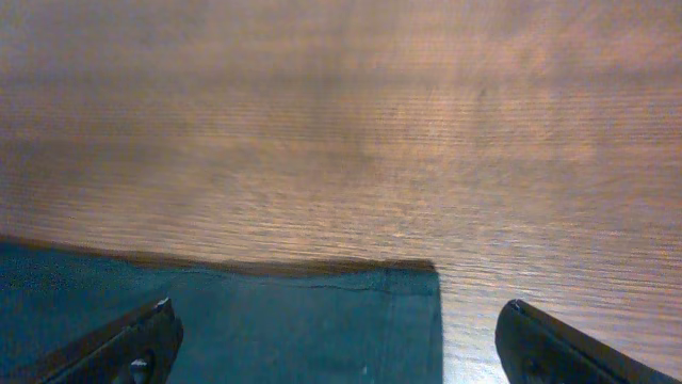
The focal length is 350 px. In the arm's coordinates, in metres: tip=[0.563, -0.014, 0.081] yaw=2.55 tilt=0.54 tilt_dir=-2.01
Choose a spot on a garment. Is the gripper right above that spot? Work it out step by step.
Garment: at (344, 326)
Going straight down, the gripper lands at: (353, 274)
Gap right in the image ≈ -0.004 m
Gap up in the image ≈ -0.026 m
Image right, in the arm's axes = (cos(yaw), sin(yaw)) = (cos(2.55), sin(2.55)) = (-0.830, 0.558)
Image up, in the arm's axes = (-sin(yaw), cos(yaw)) = (-0.558, -0.830)
Move = gap right × image right + gap up × image up = -0.004 × (-0.830, 0.558) + (-0.026) × (-0.558, -0.830) = (0.018, 0.019) m
New position = tip + move = (0.563, -0.014) + (0.018, 0.019) = (0.581, 0.005) m
Distance to move = √(0.018² + 0.019²) = 0.026 m
Lined up (within 0.02 m)? 0.026 ≥ 0.02, so no
